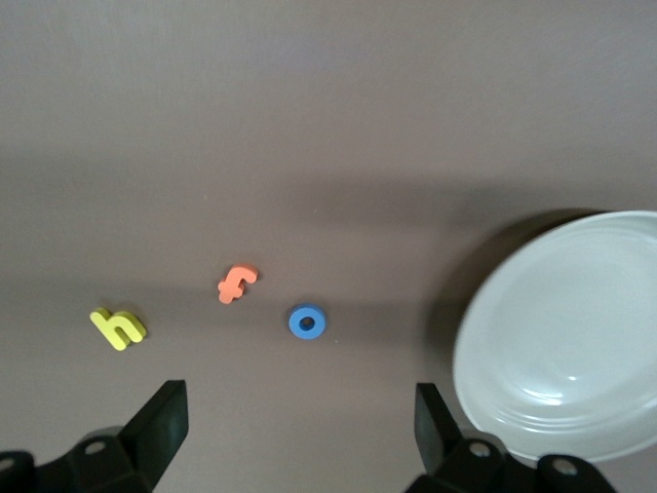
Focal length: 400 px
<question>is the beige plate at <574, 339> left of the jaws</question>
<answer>no</answer>
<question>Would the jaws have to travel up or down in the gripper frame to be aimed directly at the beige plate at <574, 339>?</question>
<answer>down</answer>
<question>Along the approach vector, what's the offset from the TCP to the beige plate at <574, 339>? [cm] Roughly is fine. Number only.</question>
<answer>12</answer>
